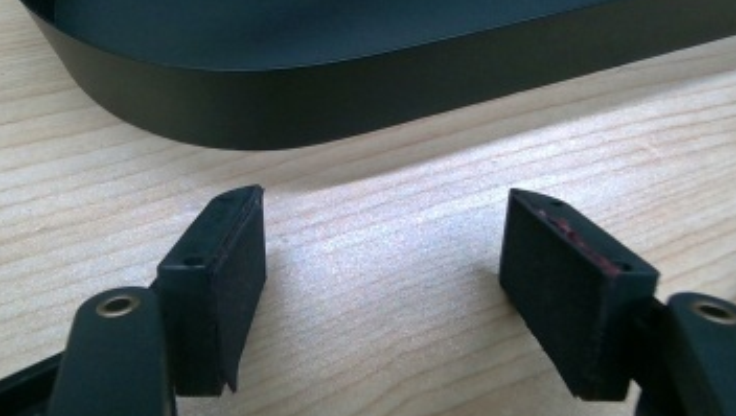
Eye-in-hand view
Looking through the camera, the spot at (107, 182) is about 11 cm away.
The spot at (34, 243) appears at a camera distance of 10 cm.
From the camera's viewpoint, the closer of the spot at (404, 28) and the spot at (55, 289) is the spot at (55, 289).
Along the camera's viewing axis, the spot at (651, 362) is 6 cm out.
